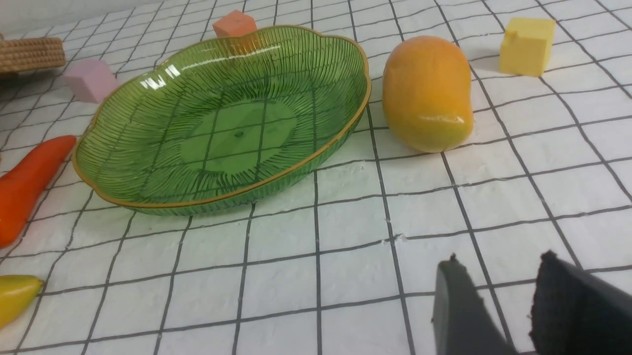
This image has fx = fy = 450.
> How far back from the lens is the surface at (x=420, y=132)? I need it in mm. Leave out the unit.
301
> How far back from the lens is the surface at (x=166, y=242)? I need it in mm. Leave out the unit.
318
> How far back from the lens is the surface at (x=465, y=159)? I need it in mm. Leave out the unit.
318
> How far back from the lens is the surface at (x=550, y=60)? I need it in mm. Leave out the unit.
383
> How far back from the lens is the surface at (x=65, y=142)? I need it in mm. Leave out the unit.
429
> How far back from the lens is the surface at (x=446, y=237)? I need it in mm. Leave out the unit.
273
